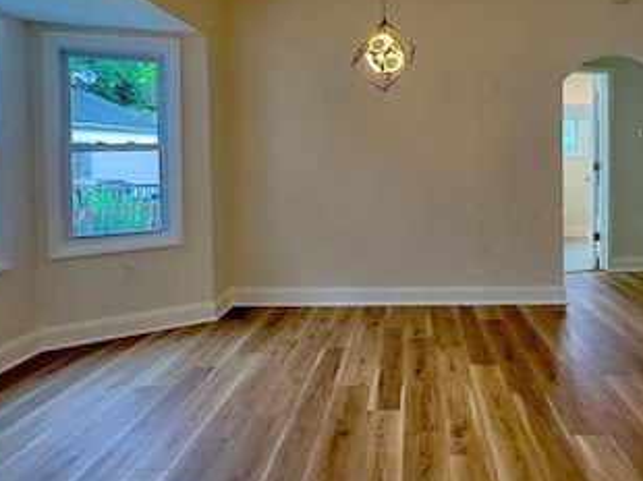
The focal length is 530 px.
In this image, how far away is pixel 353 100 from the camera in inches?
171

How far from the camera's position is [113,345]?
400cm

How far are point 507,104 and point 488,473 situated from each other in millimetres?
2977

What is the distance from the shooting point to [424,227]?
174 inches

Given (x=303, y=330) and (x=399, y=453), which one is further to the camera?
(x=303, y=330)

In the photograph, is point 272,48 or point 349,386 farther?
point 272,48

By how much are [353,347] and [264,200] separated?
5.31ft

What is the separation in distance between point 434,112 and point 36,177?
2.89 m

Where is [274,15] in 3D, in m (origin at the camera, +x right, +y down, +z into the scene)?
(-0.37, -1.90, 4.37)

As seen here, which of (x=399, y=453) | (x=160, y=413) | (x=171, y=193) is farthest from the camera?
(x=171, y=193)

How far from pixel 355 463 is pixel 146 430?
40.7 inches

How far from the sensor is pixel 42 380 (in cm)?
345

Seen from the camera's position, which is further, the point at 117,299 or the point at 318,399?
the point at 117,299

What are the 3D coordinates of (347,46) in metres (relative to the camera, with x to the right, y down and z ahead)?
(0.23, -1.63, 4.28)

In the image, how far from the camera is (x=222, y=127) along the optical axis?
14.8 feet

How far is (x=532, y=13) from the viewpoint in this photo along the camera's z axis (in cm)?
399

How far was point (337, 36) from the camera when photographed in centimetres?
429

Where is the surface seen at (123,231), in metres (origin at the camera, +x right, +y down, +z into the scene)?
(-1.41, -0.11, 4.21)

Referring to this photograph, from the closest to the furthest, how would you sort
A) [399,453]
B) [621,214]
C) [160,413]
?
1. [399,453]
2. [160,413]
3. [621,214]

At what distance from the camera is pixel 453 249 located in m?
4.41

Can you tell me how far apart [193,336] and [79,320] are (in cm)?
77

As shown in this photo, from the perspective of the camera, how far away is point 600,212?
18.5ft

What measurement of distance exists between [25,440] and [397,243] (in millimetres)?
2751
